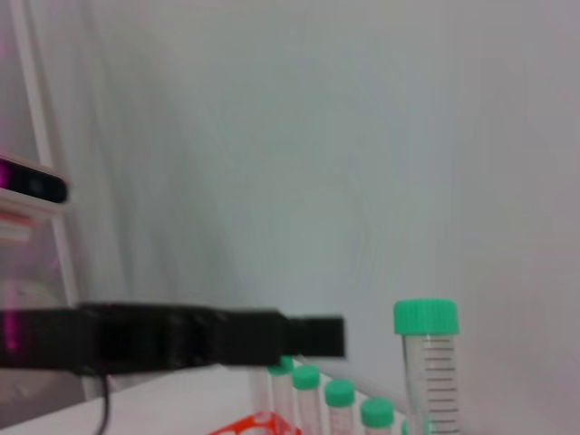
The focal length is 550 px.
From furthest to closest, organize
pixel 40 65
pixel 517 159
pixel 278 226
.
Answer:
pixel 40 65
pixel 278 226
pixel 517 159

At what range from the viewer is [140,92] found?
87.6 centimetres

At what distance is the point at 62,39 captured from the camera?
1.11 meters

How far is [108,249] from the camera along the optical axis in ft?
3.63

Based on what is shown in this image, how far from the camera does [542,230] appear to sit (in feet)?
1.32

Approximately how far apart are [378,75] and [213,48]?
0.932 feet

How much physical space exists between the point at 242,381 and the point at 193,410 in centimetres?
7.1

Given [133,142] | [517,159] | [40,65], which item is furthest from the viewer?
[40,65]

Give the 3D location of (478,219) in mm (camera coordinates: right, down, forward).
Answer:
(146, 1, 441)

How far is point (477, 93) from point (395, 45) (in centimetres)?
9.2

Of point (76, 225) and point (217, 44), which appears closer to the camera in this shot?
point (217, 44)

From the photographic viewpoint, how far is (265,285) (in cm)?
69.8

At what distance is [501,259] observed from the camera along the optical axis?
16.96 inches

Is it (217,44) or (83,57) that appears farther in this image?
(83,57)

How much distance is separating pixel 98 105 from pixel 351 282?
2.226ft

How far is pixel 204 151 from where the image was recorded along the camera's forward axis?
0.76 m

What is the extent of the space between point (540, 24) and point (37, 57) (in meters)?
1.05

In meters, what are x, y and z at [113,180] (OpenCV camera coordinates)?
(-0.338, -0.071, 1.023)

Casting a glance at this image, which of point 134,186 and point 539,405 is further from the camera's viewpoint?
point 134,186

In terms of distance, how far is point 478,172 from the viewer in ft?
1.43

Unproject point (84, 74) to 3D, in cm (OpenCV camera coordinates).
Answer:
(-40.2, -27.4, 105.2)

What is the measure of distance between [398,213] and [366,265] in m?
0.07

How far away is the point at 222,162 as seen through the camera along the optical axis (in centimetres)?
72.9
